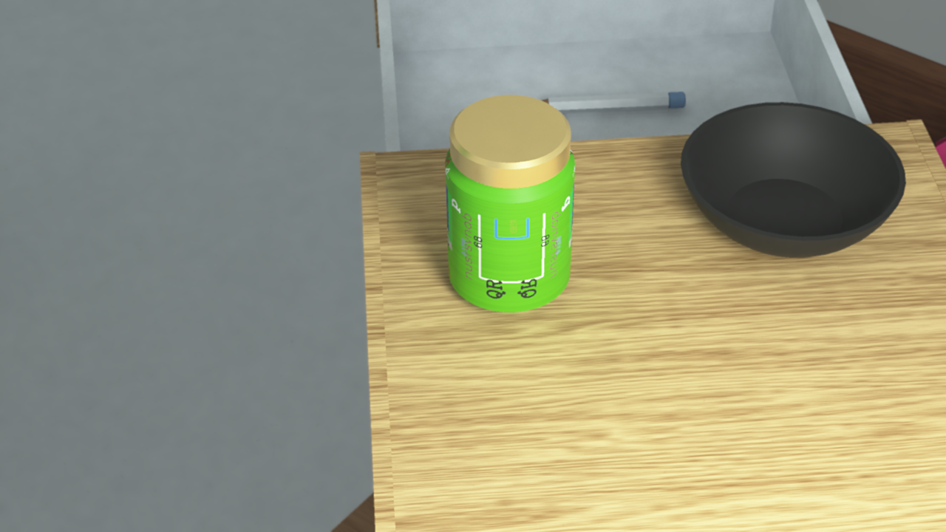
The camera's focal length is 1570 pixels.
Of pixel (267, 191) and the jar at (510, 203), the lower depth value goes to the jar at (510, 203).
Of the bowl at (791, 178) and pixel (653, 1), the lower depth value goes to the bowl at (791, 178).
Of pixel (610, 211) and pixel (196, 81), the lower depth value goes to pixel (610, 211).
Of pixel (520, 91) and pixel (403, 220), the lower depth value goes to pixel (403, 220).
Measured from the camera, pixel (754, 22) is 111 cm away.
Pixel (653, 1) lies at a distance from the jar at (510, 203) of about 42 cm.
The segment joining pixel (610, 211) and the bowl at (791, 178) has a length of 10 cm.
